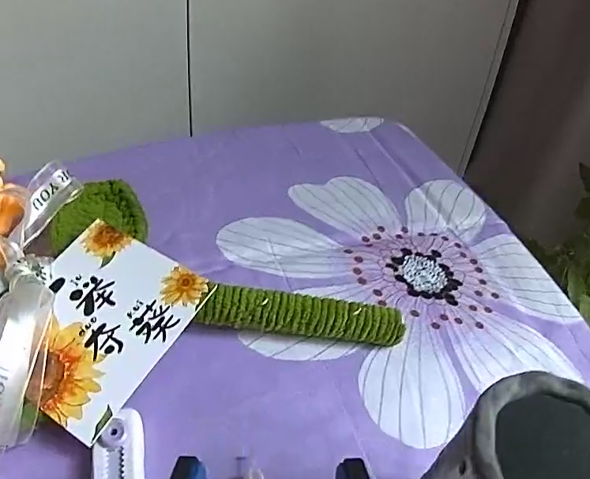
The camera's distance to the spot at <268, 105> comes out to 0.68 m.
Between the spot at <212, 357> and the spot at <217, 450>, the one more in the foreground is the spot at <217, 450>.
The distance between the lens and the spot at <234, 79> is 0.63 m.
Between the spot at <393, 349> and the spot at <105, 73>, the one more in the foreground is the spot at <393, 349>.
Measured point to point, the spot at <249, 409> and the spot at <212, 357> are 0.04 m apart.
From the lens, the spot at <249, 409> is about 0.24 m away.
